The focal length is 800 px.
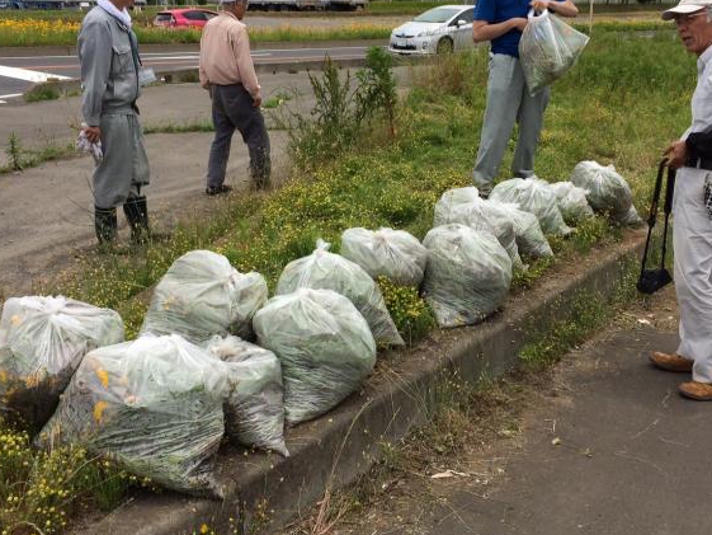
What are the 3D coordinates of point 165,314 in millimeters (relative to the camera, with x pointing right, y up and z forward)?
(-803, -197, 3421)

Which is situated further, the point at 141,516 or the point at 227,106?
the point at 227,106

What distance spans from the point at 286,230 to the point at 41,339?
269 centimetres

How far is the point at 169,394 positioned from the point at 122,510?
387 mm

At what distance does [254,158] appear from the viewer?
293 inches

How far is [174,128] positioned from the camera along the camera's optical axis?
10.7 metres

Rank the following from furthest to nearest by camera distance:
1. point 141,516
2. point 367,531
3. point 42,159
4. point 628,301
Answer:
point 42,159 > point 628,301 > point 367,531 > point 141,516

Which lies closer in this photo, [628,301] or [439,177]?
[628,301]

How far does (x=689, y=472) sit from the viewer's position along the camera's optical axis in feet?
11.5

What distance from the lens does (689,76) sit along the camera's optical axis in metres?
13.4

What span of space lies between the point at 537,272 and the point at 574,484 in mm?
1760

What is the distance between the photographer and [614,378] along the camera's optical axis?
14.7ft

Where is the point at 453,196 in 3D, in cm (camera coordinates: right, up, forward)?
(63, 46, 509)

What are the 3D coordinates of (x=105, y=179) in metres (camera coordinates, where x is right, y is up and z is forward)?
(-1.77, 0.62, 5.74)

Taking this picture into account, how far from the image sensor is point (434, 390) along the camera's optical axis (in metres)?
3.76

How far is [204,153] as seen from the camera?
9.40 m

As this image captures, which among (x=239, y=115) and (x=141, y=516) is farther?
(x=239, y=115)

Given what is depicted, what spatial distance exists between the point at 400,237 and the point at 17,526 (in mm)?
2384

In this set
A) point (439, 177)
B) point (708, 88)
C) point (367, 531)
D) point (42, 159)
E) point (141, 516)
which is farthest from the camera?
point (42, 159)

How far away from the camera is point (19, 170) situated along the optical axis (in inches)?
326

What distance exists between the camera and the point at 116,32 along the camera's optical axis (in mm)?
5492

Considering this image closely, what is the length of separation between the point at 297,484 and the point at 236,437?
11.7 inches
